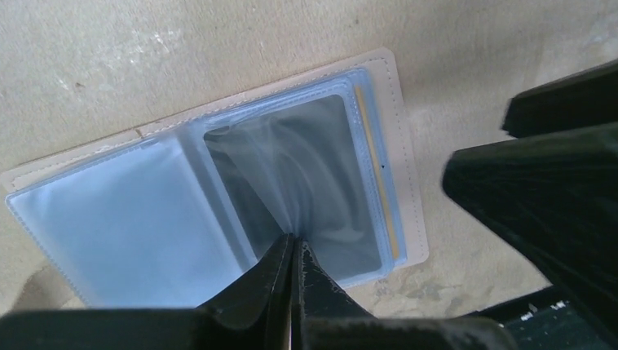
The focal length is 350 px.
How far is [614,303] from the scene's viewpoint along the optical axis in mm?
68

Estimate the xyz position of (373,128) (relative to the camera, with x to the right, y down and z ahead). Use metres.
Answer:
(0.027, -0.019, 0.147)

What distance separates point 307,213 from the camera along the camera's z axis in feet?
0.51

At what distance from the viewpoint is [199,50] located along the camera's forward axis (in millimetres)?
129

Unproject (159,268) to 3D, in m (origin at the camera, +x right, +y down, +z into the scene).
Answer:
(-0.069, 0.043, 0.160)

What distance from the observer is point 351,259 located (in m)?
0.17

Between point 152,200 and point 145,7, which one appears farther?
point 152,200

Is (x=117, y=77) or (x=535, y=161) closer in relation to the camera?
(x=535, y=161)

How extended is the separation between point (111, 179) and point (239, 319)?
0.11 m

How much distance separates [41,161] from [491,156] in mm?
159

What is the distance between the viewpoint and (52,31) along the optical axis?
0.399ft

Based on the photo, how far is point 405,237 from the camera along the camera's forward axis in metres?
0.17

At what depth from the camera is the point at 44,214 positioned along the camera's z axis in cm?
14.8

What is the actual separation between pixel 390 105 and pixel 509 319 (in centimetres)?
15.4

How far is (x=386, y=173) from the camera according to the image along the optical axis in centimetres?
15.5

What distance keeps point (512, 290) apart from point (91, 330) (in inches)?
8.61

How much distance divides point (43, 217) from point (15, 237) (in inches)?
0.69

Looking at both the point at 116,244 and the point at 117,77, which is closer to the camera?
the point at 117,77

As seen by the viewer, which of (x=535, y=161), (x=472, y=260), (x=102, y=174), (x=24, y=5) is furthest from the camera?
(x=472, y=260)

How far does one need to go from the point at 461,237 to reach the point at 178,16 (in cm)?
15.9

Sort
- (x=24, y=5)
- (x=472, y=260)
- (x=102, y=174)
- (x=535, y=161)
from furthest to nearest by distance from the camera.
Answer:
(x=472, y=260), (x=102, y=174), (x=24, y=5), (x=535, y=161)

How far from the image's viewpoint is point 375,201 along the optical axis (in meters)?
0.16

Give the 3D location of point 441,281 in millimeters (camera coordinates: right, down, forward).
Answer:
(72, 57, 187)
